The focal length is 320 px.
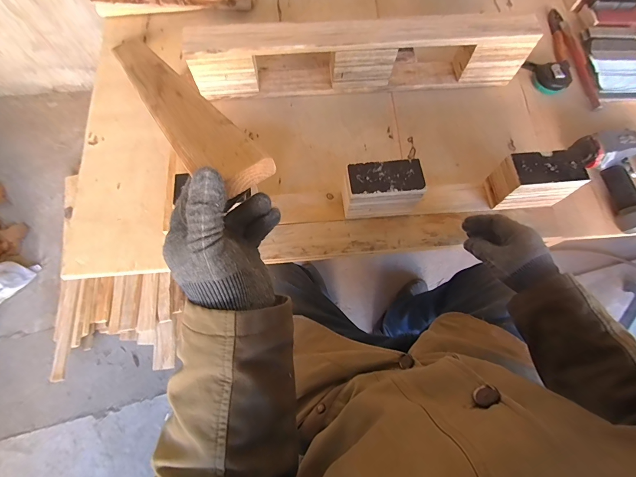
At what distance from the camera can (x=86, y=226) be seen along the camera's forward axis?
1.819 feet

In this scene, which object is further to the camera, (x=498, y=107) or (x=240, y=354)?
(x=498, y=107)

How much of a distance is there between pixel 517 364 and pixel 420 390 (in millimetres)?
301

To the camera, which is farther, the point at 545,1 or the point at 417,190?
the point at 545,1

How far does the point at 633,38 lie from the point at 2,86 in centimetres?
207.4

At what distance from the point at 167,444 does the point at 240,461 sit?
0.215 ft

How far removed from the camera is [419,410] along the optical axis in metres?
0.27

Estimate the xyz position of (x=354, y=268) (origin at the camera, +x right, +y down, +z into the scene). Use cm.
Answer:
(13.2, 11.0, 116.3)

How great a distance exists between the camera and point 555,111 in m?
0.66

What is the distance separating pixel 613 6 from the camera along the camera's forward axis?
684mm

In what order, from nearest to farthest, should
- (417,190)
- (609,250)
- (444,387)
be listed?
(444,387) → (417,190) → (609,250)

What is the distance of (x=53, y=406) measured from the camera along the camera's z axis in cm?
100.6

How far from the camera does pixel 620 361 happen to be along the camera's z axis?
1.174 feet

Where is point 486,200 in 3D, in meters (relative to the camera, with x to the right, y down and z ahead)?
(0.310, -0.069, 0.586)

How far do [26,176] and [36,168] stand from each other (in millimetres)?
49

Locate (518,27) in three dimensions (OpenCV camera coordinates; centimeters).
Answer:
(36.9, -38.8, 58.6)

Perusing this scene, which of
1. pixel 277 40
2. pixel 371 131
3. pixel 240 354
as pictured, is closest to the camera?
pixel 240 354

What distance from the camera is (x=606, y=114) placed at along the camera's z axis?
2.148ft

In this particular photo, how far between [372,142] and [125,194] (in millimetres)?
478

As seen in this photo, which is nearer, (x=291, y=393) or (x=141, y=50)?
(x=291, y=393)

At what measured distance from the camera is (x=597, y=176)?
0.59m

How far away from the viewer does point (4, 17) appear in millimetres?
1045

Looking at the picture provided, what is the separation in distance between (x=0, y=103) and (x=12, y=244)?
2.162ft
